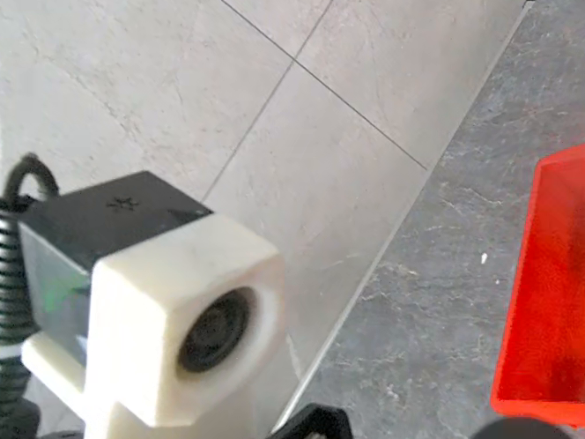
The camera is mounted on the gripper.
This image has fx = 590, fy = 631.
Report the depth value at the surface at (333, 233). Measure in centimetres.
Roughly 74.8 centimetres from the viewpoint.
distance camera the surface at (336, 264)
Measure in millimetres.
I'd say 760 millimetres.
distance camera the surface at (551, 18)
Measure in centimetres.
I'd estimate 62.0 centimetres.
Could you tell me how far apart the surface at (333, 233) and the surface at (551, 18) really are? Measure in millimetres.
354 millimetres
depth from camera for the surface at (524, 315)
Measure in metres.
It's roughly 0.413 metres from the lens.
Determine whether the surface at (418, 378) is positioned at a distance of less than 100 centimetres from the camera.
Yes
